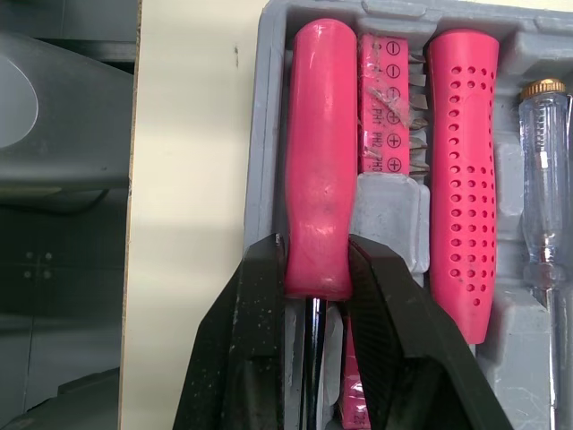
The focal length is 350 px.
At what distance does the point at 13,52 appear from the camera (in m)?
0.187

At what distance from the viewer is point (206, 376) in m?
0.057

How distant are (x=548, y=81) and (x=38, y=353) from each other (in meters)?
0.970

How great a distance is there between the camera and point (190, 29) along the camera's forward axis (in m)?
0.125

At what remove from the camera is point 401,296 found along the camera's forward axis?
0.066 meters

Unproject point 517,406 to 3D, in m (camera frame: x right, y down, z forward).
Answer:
(0.073, 0.059, 0.106)

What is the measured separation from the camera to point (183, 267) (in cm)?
12.1

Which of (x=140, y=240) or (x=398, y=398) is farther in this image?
(x=140, y=240)

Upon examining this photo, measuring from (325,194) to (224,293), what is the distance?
0.037 m

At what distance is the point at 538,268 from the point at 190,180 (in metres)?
0.123

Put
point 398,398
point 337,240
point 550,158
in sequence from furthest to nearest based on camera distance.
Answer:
point 550,158, point 337,240, point 398,398

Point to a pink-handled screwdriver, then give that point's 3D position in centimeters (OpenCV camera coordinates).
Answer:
(321, 134), at (1.0, -2.3, 9.5)

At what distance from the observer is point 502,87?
4.72 inches

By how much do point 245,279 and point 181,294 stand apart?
0.058 meters

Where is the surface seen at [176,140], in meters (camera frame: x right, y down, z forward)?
(-0.038, -0.027, 0.123)

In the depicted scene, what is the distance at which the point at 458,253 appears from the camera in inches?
4.19

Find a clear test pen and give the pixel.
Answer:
[542,180]

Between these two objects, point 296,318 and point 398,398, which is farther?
point 296,318

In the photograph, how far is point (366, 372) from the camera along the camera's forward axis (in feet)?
0.247
